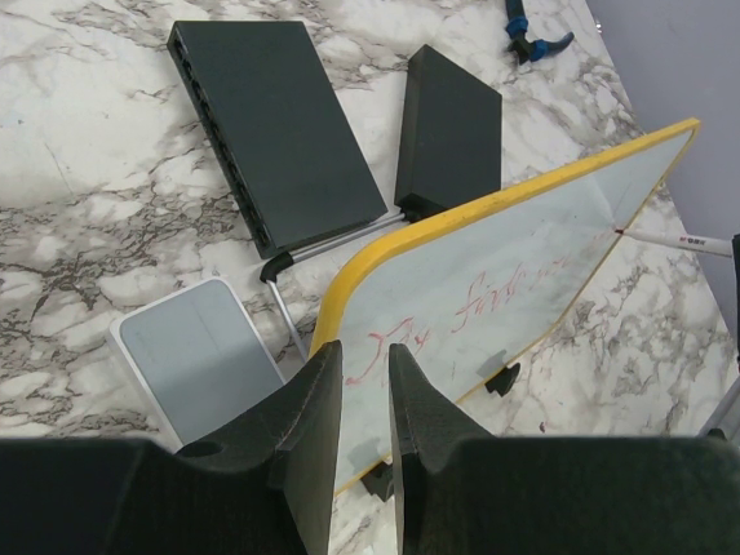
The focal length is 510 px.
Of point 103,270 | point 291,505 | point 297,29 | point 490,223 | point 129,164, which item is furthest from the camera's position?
point 297,29

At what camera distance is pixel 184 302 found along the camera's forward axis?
0.931 feet

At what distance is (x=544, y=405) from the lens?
453 millimetres

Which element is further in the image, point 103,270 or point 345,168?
point 345,168

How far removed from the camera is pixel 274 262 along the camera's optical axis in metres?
0.333

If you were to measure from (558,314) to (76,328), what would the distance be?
34.5cm

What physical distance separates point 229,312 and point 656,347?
518mm

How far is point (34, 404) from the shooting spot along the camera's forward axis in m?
0.251

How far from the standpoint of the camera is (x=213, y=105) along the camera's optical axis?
325mm

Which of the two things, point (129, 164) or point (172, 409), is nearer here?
point (172, 409)

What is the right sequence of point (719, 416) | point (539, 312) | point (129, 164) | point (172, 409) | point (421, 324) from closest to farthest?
point (421, 324)
point (172, 409)
point (129, 164)
point (539, 312)
point (719, 416)

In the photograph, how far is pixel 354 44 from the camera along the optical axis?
0.443 metres

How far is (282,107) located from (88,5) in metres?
0.130

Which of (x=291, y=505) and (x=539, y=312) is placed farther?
(x=539, y=312)

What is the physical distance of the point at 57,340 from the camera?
26.4 centimetres

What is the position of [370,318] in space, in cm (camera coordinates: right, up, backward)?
(0.0, -1.3, -16.6)

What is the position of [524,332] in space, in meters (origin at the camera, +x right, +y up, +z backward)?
(0.114, -0.040, -0.366)

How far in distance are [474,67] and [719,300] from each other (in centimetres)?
51.8

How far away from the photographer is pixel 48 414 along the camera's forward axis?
253 millimetres

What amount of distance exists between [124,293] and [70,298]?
1.04 inches

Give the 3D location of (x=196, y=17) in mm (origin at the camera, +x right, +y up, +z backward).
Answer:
(-122, 184, -364)

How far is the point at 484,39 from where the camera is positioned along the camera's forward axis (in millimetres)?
558
